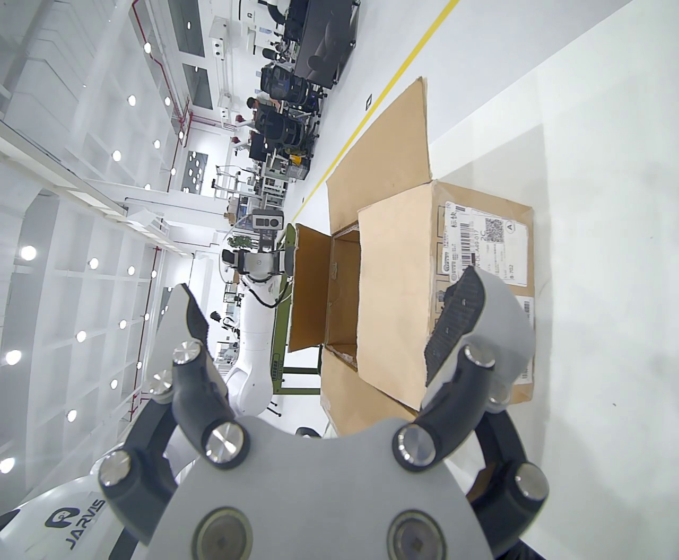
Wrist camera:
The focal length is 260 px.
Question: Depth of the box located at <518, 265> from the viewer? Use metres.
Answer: 0.29 m

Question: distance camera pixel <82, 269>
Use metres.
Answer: 4.68 m

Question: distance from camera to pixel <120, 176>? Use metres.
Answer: 4.94 m

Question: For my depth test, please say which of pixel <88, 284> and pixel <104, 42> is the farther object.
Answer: Pixel <88, 284>

